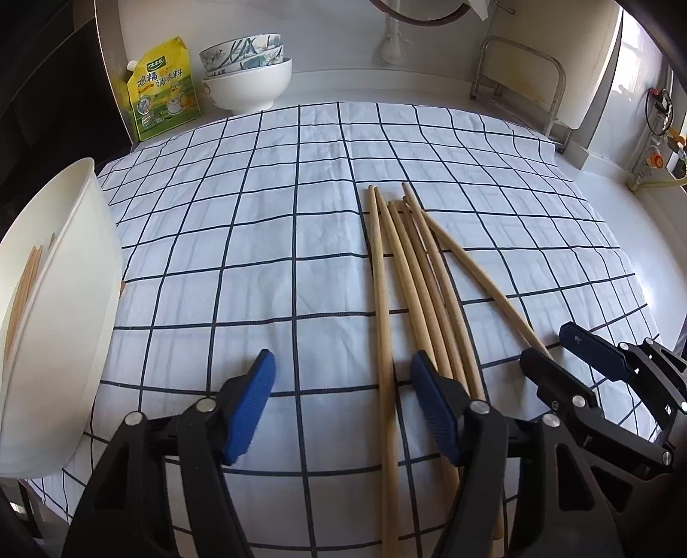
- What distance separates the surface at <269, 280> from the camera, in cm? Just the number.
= 14.8
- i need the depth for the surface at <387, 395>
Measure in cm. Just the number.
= 11.2
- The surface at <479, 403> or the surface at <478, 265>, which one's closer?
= surface at <479, 403>
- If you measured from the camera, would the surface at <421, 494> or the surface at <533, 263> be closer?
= surface at <421, 494>
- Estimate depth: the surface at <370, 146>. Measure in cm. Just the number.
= 23.6
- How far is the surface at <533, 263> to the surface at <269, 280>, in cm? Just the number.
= 18.5
